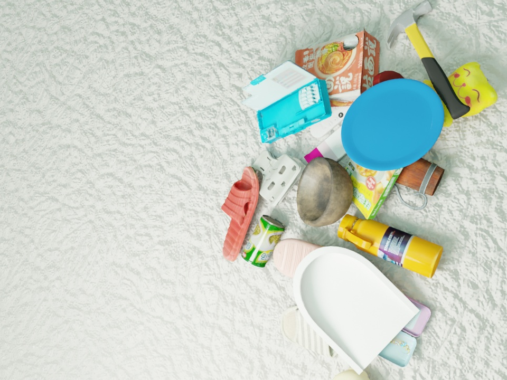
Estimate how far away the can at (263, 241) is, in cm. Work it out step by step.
Edges: (275, 219), (250, 263)
Physical span across the line of sight ~ 12.7 cm
Span in pixels = sqrt((275 - 250)**2 + (263 - 219)**2) = 51 px
Focal length ~ 480 px
Distance = focal length * physical span / span in pixels = 480 * 12.7 / 51 = 119.5 cm
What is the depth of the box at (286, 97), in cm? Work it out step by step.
Edges: (256, 115), (325, 81)
Physical span across the line of sight ~ 18.4 cm
Span in pixels = sqrt((325 - 256)**2 + (115 - 81)**2) = 77 px
Distance = focal length * physical span / span in pixels = 480 * 18.4 / 77 = 114.7 cm
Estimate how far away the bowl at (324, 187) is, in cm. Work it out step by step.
Edges: (322, 157), (322, 226)
Physical span across the line of sight ~ 16.2 cm
Span in pixels = 226 - 157 = 69 px
Distance = focal length * physical span / span in pixels = 480 * 16.2 / 69 = 112.7 cm
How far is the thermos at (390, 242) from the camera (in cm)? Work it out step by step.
Edges: (339, 223), (439, 262)
Physical span across the line of sight ~ 24.1 cm
Span in pixels = sqrt((439 - 339)**2 + (262 - 223)**2) = 107 px
Distance = focal length * physical span / span in pixels = 480 * 24.1 / 107 = 108.1 cm
